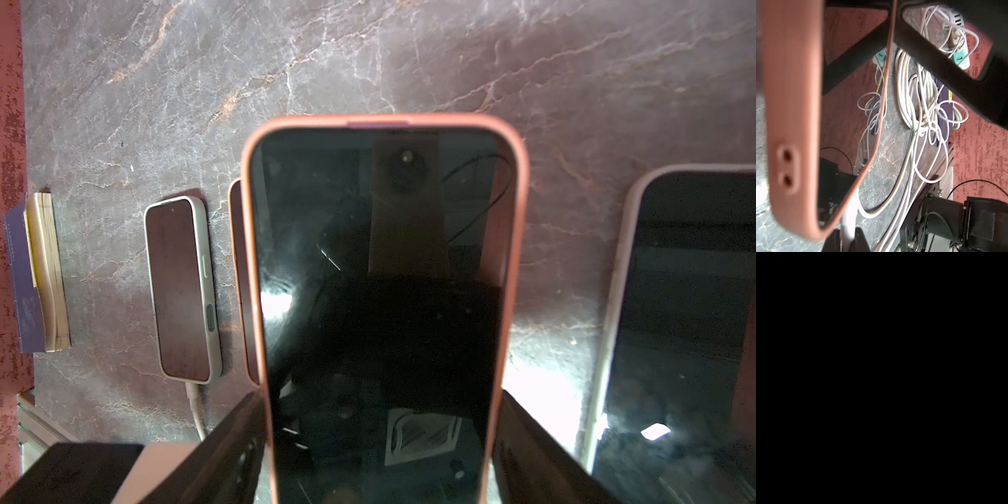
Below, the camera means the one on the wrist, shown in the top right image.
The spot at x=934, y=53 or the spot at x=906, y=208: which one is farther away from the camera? The spot at x=906, y=208
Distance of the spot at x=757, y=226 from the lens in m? Roughly 0.107 meters
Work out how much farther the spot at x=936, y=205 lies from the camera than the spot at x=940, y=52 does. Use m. Roughly 0.254 meters
